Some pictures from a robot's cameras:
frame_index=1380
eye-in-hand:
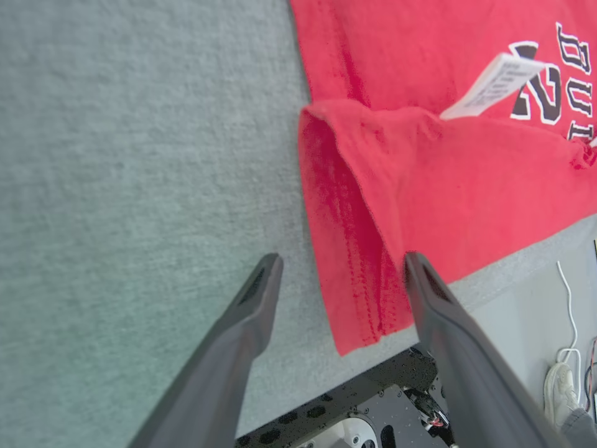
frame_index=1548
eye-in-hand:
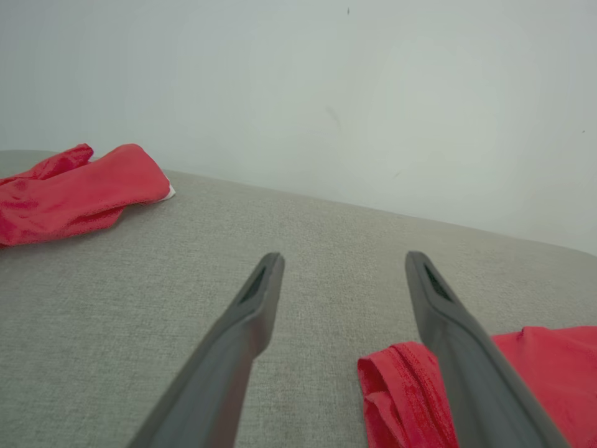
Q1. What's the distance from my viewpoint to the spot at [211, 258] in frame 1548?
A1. 26.5cm.

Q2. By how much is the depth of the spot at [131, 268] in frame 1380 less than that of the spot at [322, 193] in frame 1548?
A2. 57.2cm.

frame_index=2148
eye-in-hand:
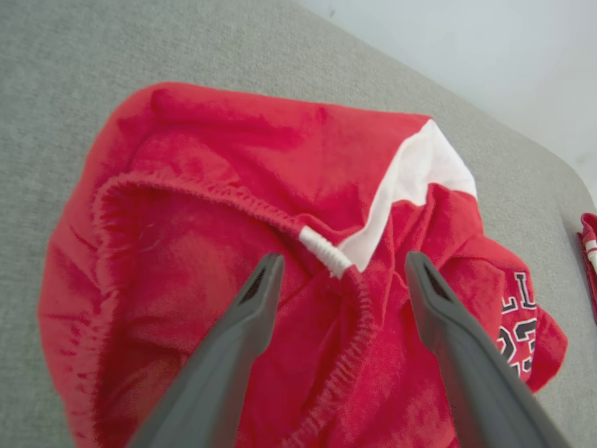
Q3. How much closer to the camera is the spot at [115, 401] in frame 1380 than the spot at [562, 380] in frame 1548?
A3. 12.7cm.

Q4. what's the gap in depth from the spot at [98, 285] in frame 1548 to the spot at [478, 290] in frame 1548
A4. 7.7cm.

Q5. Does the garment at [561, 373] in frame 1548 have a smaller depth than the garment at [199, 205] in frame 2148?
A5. No.

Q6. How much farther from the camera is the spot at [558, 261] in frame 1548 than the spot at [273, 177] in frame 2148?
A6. 30.5cm.

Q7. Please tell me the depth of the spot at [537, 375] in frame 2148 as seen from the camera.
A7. 15.6cm.

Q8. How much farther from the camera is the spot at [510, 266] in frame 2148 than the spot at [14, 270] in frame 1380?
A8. 6.0cm.

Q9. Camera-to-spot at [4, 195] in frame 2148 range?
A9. 11.3cm.

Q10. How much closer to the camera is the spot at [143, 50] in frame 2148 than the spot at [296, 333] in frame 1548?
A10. 5.8cm.

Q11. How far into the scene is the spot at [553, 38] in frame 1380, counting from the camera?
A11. 17.9cm.

